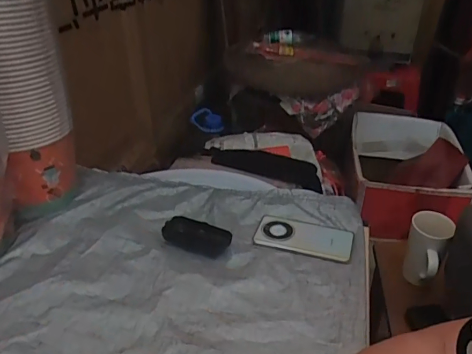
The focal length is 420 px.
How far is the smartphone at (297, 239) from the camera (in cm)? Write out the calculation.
Opposite edges: (257, 228), (351, 248)
Physical size across the view: about 16.3 cm
Size in the image = sqrt((351 - 257)^2 + (248 - 228)^2) = 96 px
Depth = focal length * physical size / size in the image = 420 * 16.3 / 96 = 71.3 cm
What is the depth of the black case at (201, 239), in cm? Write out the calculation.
Opposite edges: (163, 226), (228, 246)
Physical size across the view: about 11.2 cm
Size in the image = sqrt((228 - 163)^2 + (246 - 226)^2) = 68 px
Depth = focal length * physical size / size in the image = 420 * 11.2 / 68 = 69.2 cm
